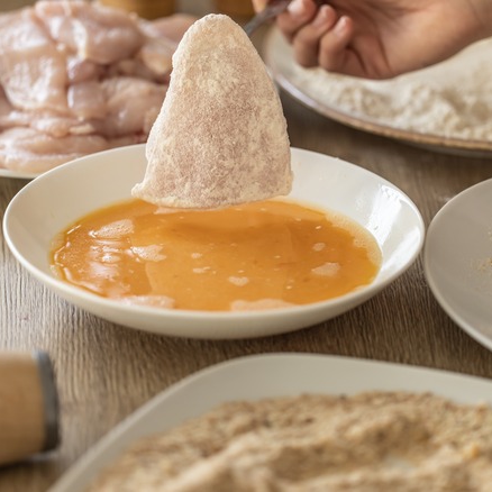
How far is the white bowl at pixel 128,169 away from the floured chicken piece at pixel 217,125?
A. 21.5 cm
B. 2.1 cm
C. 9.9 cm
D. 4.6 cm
C
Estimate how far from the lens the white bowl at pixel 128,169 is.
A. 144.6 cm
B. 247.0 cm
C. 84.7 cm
C
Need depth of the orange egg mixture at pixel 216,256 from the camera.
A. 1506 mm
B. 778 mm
B
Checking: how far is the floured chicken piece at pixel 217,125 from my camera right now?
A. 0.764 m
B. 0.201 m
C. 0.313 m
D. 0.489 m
A
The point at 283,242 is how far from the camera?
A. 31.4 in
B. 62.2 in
A
